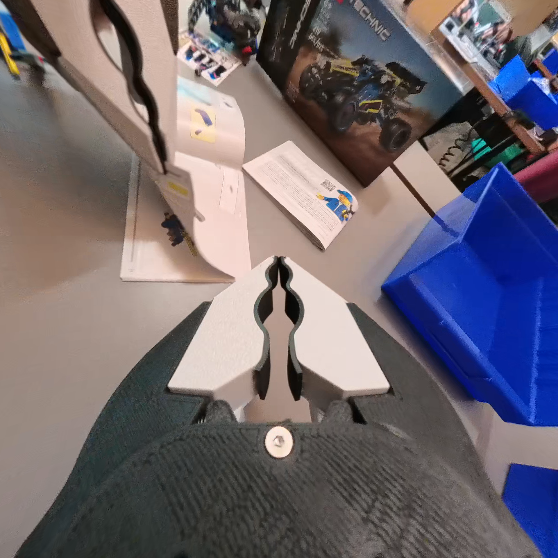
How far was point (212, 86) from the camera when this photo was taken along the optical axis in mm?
299

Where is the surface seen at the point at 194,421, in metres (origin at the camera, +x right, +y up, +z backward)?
(-0.021, -0.035, -0.057)

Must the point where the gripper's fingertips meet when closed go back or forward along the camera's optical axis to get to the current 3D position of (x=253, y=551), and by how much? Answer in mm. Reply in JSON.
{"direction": "back", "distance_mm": 116}

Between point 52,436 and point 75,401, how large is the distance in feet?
0.061

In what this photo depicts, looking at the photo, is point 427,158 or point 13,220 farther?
point 427,158

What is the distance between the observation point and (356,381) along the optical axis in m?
0.065

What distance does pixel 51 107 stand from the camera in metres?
0.202

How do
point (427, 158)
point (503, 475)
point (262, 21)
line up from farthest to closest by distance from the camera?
1. point (427, 158)
2. point (262, 21)
3. point (503, 475)

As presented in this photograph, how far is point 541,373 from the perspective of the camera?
27.4 centimetres

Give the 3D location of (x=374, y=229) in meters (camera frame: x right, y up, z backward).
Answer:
(0.136, 0.071, -0.336)

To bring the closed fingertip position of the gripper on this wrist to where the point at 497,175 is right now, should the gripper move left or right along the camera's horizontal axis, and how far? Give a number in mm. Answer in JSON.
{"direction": "right", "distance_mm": 339}

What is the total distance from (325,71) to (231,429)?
0.397 m

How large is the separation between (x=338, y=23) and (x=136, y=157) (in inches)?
10.77

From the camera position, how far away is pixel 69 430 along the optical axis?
138mm

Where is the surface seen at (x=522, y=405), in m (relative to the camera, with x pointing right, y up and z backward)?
(0.255, -0.132, -0.244)

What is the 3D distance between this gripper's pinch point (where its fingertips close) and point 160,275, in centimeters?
10.4

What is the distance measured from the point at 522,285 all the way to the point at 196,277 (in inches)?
20.85

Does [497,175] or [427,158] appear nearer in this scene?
[497,175]

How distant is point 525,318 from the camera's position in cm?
34.4

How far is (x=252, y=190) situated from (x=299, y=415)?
231mm

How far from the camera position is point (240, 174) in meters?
0.265

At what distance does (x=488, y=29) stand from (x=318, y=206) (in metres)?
1.649

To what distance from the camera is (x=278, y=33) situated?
0.313 m

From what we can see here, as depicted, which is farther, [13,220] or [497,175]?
[497,175]

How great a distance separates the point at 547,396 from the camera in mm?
252

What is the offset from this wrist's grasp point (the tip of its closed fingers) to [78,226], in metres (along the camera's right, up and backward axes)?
(-0.153, 0.025, -0.026)

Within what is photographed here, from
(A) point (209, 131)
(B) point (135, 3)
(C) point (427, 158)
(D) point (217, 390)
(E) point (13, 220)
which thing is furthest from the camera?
(C) point (427, 158)
